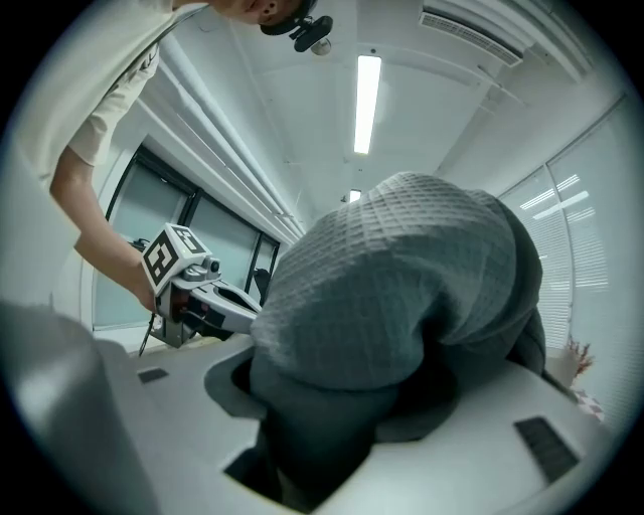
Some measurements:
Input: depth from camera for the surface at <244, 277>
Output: around 2811mm
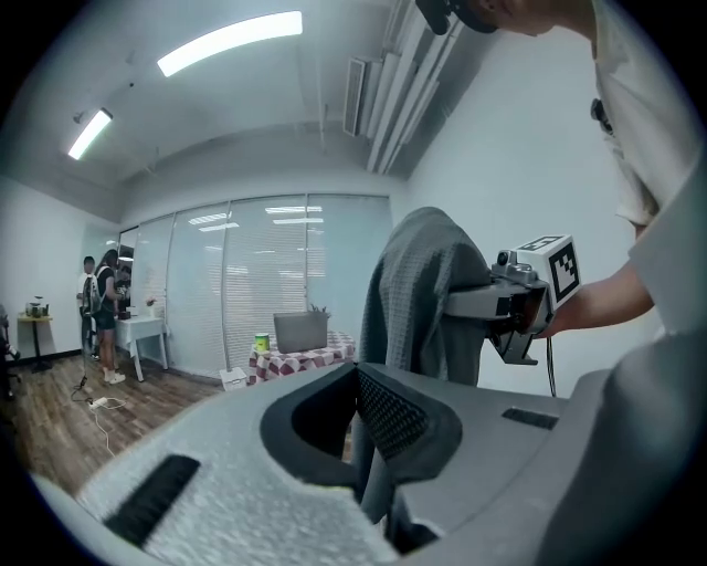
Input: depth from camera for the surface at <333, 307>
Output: around 1914mm
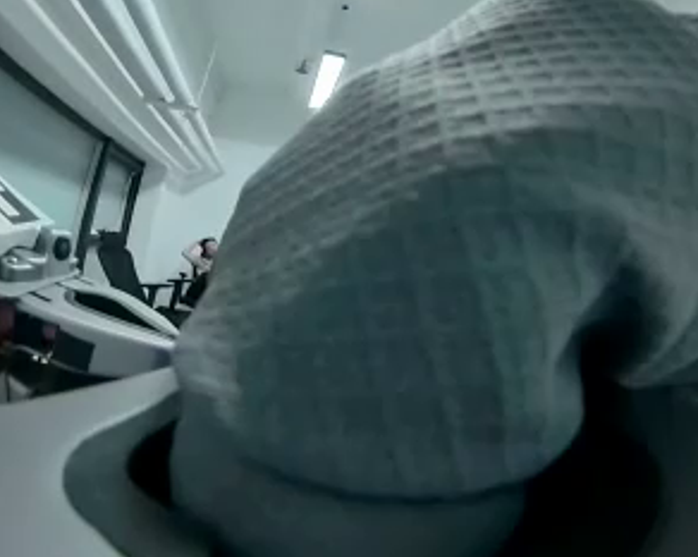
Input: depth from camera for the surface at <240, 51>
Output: around 3494mm
